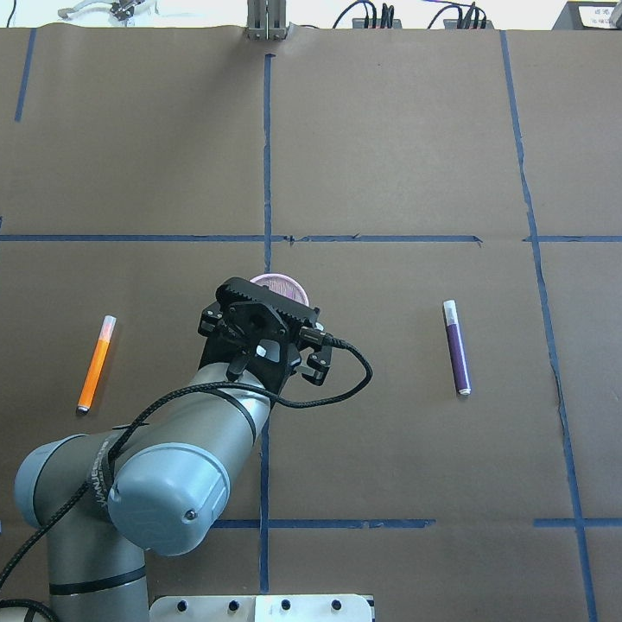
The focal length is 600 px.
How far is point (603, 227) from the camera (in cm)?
90.5
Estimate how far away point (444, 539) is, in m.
0.755
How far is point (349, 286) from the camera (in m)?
0.871
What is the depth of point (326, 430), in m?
0.797
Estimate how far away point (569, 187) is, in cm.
93.2
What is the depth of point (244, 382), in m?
0.507
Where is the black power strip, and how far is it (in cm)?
(370, 20), 112.8 cm
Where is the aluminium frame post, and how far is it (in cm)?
(266, 19), 99.3 cm
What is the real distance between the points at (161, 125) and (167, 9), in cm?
36.8
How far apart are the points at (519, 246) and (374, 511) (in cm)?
44.2
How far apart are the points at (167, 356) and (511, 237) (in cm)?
53.5
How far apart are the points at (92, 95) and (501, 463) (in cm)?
83.6
